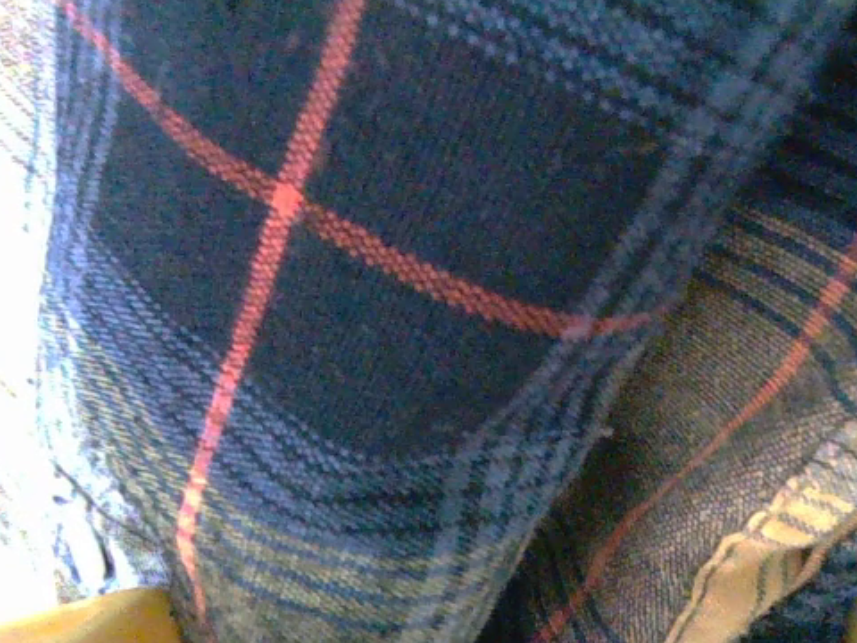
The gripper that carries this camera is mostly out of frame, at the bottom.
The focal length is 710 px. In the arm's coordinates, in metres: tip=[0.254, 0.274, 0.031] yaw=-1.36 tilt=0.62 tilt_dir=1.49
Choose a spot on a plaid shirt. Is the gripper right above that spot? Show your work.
Plaid shirt: pixel (438, 327)
Going straight down, the gripper lands at: (529, 618)
Offset right in the picture ≈ 0.007 m, after correcting for the viewing angle (in raw pixels, the point is left of the landing spot)
Offset up in the picture ≈ 0.047 m
Picture right, in the arm's axes = (cos(yaw), sin(yaw)) = (cos(-1.36), sin(-1.36)) = (0.209, -0.978)
Picture up, in the arm's axes = (-sin(yaw), cos(yaw)) = (0.978, 0.209)
Move = offset right · picture right + offset up · picture up = 0.007 · (0.209, -0.978) + 0.047 · (0.978, 0.209) = (0.047, 0.003) m
New position = tip + move = (0.254, 0.274) + (0.047, 0.003) = (0.301, 0.277) m
Distance to move = √(0.047² + 0.003²) = 0.047 m
Lined up (within 0.02 m)? 0.047 ≥ 0.02, so no
